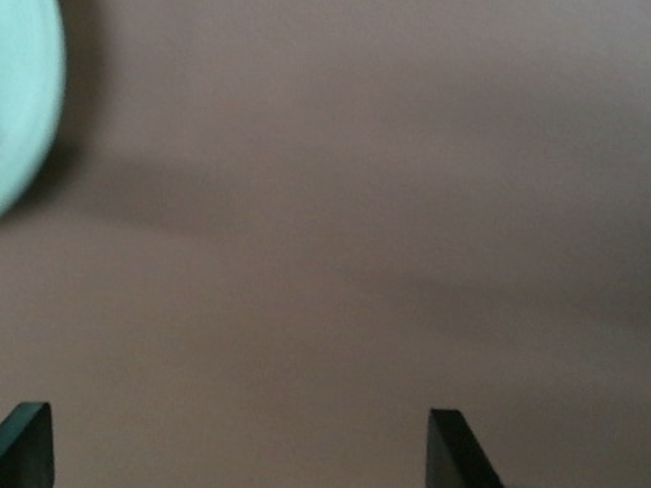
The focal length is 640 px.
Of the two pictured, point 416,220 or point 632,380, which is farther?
point 632,380

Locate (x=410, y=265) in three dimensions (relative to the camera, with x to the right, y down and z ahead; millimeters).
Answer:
(41, 10, 319)

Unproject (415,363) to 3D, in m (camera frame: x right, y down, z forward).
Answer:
(0.046, 0.062, 0.344)

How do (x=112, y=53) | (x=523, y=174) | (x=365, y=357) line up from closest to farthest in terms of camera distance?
(x=112, y=53), (x=523, y=174), (x=365, y=357)

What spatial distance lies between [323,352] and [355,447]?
65 millimetres

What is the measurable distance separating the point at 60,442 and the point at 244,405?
11.1 cm

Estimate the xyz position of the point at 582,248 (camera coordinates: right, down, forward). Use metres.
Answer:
(0.124, 0.002, 0.318)

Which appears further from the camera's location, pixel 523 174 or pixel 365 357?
pixel 365 357

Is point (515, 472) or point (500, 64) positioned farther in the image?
point (515, 472)

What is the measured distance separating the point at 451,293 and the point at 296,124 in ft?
0.38

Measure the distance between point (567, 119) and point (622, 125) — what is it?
25 mm

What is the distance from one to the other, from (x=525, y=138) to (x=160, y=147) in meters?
0.17

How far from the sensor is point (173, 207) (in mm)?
304

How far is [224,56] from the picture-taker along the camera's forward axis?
0.28 meters

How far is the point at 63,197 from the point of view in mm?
300

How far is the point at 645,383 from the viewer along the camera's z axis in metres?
0.35

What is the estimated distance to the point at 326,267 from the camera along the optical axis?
31.9 centimetres

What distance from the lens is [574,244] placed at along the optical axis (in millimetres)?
317

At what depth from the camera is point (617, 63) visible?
0.28m

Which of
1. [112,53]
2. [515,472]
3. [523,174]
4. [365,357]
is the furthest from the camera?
[515,472]

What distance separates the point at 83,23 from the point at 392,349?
0.22 meters

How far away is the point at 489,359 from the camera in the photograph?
1.125ft

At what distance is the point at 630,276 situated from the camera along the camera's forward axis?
1.065 ft
